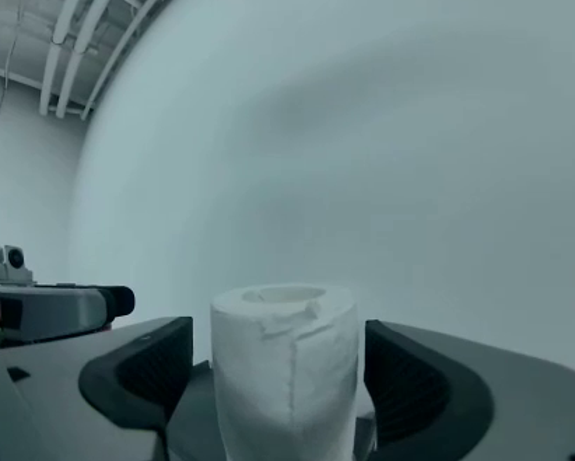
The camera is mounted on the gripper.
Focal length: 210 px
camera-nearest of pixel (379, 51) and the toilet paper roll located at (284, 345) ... the toilet paper roll located at (284, 345)
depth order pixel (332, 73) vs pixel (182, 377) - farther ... pixel (332, 73)
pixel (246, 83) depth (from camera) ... 22.7 centimeters
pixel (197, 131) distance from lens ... 26.9 centimeters
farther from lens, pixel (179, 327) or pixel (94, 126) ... pixel (94, 126)
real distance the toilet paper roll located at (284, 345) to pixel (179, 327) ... 4.1 centimeters
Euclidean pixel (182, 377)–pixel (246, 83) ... 28.9 centimeters
